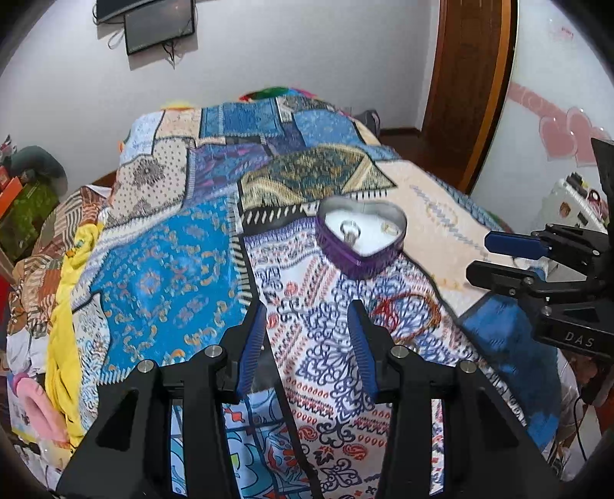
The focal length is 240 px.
Operator: Please determine how far apart the bed @ (172, 245) and the wooden door @ (467, 77) are. Give it in inches.
Robot: 83.5
Operator: I'd like to know the distance between the purple heart-shaped tin @ (360, 238) and the spot at pixel (130, 119). Give it in inches.
Robot: 59.6
Operator: Which has more distance from the camera: the wooden door @ (467, 77) or the spot at pixel (258, 412)?
Robot: wooden door @ (467, 77)
Operator: What's the camera's distance to the spot at pixel (458, 85) in inches?
Robot: 49.6
Operator: Kindly provide the distance between the spot at pixel (458, 85) and the spot at pixel (319, 429). Give it in inches.
Robot: 86.2
Operator: Depth estimate for the spot at pixel (319, 429), please. Give it in inches.
Robot: 5.3
